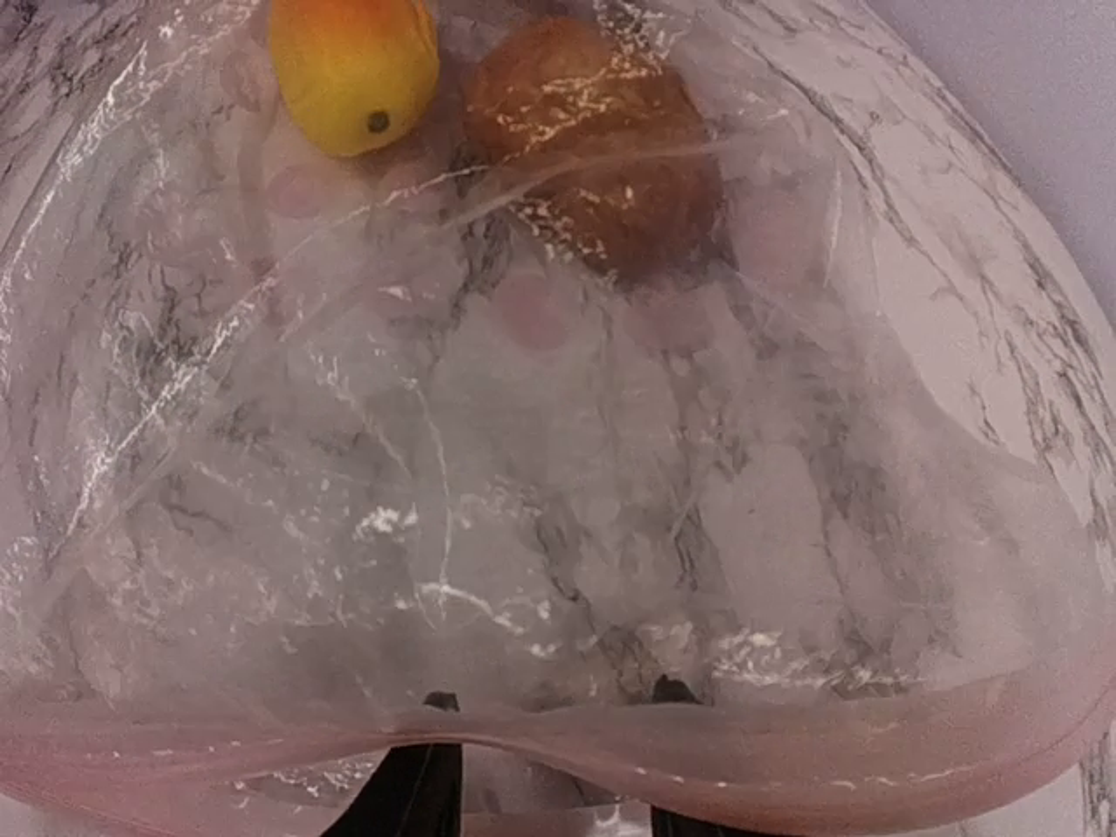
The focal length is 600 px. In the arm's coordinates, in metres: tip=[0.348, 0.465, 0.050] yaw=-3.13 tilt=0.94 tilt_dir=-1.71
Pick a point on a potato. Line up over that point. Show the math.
Potato: at (576, 100)
Where the gripper would land: (515, 711)
Gap right in the image ≈ 0.008 m
Gap up in the image ≈ 0.153 m
Image right, in the arm's axes = (cos(yaw), sin(yaw)) = (cos(-3.13), sin(-3.13)) = (-1.000, -0.012)
Image up, in the arm's axes = (-sin(yaw), cos(yaw)) = (0.012, -1.000)
Move = gap right × image right + gap up × image up = 0.008 × (-1.000, -0.012) + 0.153 × (0.012, -1.000) = (-0.006, -0.153) m
Target = tip + move = (0.348, 0.465) + (-0.006, -0.153) = (0.342, 0.312) m
Distance to move = √((-0.006)² + (-0.153)²) = 0.153 m
Lined up before the move (within 0.02 m)? 0.153 ≥ 0.02, so no
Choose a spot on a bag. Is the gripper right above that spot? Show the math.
Bag: at (354, 454)
Where the gripper would land: (515, 711)
Gap right in the image ≈ -0.041 m
Gap up in the image ≈ 0.061 m
Image right, in the arm's axes = (cos(yaw), sin(yaw)) = (cos(-3.13), sin(-3.13)) = (-1.000, -0.012)
Image up, in the arm's axes = (-sin(yaw), cos(yaw)) = (0.012, -1.000)
Move = gap right × image right + gap up × image up = -0.041 × (-1.000, -0.012) + 0.061 × (0.012, -1.000) = (0.042, -0.061) m
Target = tip + move = (0.348, 0.465) + (0.042, -0.061) = (0.390, 0.404) m
Distance to move = √(0.042² + (-0.061)²) = 0.074 m
Lined up (within 0.02 m)? 0.074 ≥ 0.02, so no
